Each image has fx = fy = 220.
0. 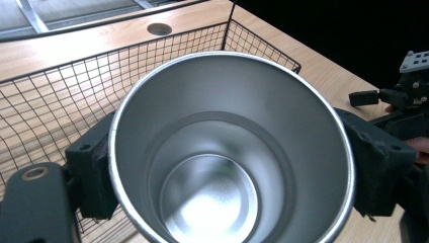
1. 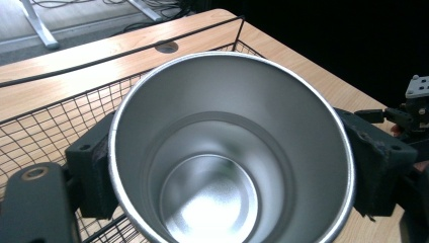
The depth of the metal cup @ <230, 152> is 116mm.
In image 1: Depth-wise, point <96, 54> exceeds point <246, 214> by 303mm.
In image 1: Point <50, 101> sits 322mm from the camera.
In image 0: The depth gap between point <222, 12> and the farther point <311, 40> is 238mm.
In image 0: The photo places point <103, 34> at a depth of 403mm.
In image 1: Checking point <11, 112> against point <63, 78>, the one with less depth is point <11, 112>.
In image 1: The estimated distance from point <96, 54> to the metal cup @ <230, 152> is 396mm.
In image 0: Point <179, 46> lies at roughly 405mm from the camera.
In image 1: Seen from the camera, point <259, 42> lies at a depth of 521mm.
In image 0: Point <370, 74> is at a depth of 714mm.
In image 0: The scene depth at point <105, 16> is 1552mm.
